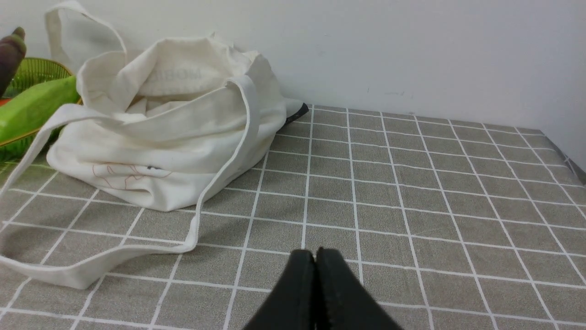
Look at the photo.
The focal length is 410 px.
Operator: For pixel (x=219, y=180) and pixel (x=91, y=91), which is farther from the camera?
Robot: pixel (x=91, y=91)
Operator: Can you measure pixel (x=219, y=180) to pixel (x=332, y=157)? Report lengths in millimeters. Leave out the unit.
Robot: 169
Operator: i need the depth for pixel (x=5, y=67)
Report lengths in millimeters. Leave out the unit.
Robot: 485
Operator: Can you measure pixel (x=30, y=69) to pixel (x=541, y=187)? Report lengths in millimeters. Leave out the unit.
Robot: 630
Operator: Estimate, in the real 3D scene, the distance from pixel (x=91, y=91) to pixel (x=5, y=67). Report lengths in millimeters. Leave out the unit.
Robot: 149
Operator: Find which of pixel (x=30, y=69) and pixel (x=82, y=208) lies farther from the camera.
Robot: pixel (x=30, y=69)
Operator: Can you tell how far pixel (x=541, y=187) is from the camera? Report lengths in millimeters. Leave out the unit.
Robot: 472
